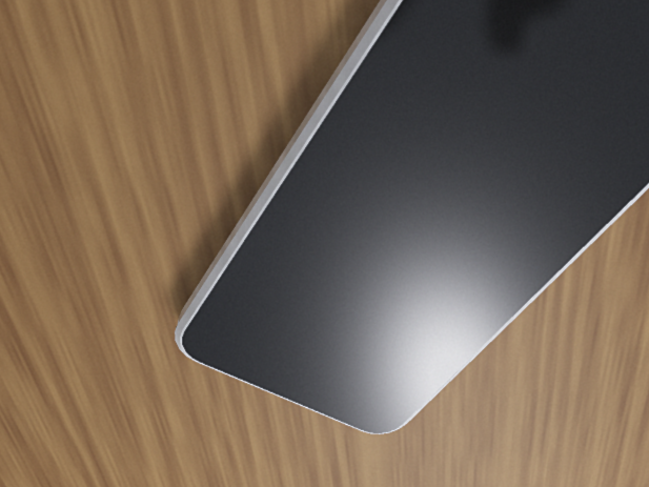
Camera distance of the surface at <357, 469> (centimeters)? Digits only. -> 22.0
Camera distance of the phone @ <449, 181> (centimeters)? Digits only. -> 15.0
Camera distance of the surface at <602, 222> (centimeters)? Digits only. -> 15.5
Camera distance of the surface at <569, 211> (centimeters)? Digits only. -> 15.4
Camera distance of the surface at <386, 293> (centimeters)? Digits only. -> 16.8
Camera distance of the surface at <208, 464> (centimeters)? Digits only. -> 22.1
